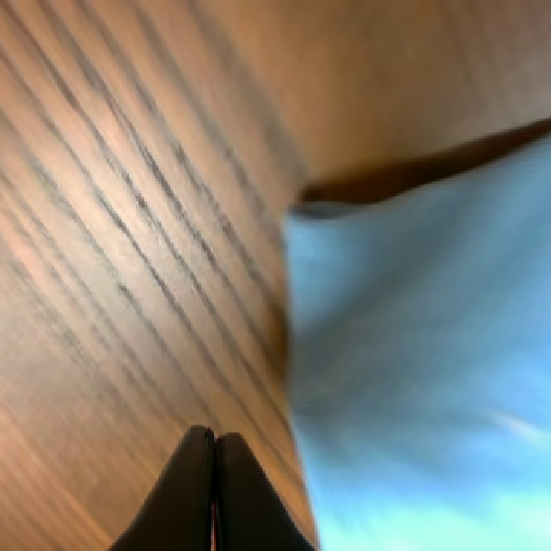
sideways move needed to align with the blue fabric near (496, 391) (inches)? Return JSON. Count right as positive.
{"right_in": 2.2}
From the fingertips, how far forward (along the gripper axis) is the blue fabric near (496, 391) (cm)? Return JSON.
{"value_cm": 0.5}
